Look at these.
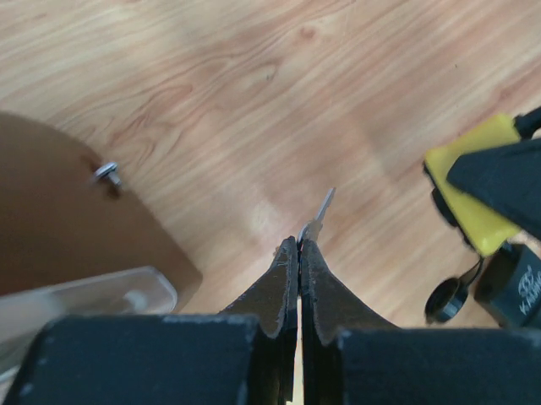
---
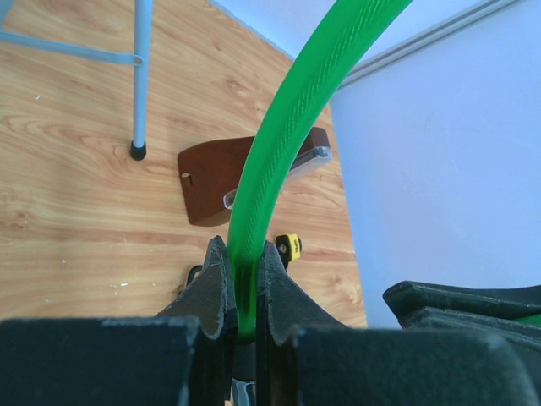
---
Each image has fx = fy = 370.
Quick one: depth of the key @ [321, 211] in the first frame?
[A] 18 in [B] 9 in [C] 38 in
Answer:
[B]
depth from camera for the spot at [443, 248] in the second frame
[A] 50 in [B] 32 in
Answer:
[B]
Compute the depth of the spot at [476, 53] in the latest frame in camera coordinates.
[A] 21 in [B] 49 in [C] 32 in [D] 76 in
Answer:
[C]
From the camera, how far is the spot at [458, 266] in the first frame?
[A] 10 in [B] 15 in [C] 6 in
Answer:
[A]
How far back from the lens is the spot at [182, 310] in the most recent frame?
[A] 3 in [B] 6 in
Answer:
[A]
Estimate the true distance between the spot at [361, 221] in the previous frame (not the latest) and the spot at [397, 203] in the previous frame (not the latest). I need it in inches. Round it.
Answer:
1 in
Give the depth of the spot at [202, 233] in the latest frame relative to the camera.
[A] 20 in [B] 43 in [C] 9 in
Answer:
[A]
